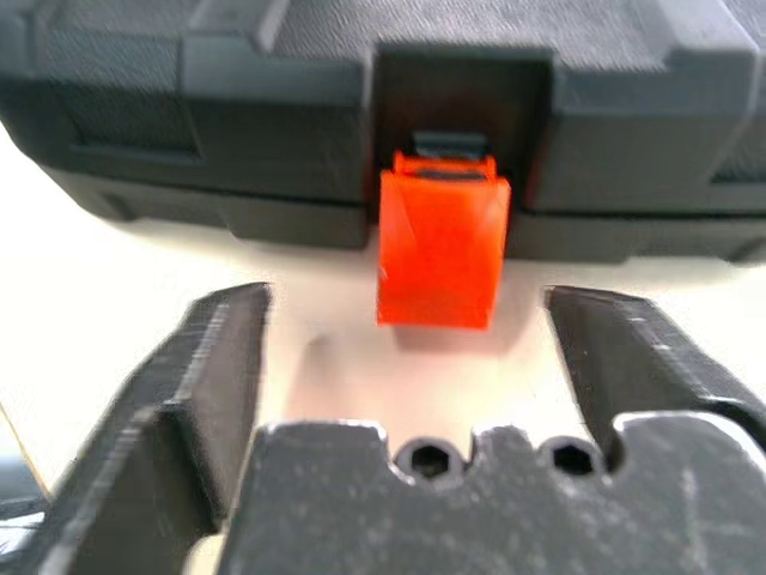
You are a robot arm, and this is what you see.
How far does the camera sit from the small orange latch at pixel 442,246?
It's roughly 9.7 cm from the lens.
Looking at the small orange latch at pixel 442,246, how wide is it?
Probably around 2.6 cm.
